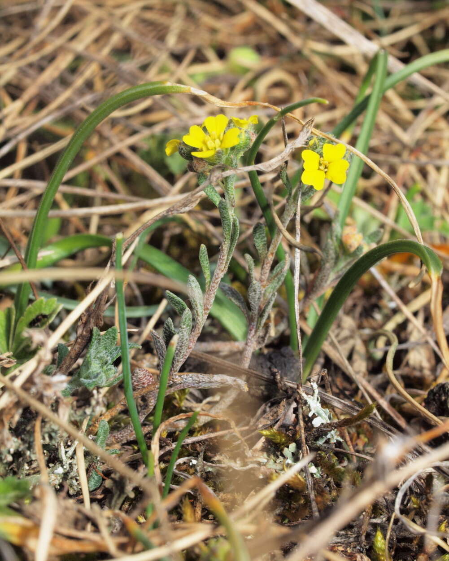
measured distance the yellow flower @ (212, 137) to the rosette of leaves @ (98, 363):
36mm
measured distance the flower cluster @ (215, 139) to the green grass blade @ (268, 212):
20mm
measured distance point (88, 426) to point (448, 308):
74mm
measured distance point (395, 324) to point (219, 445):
49mm
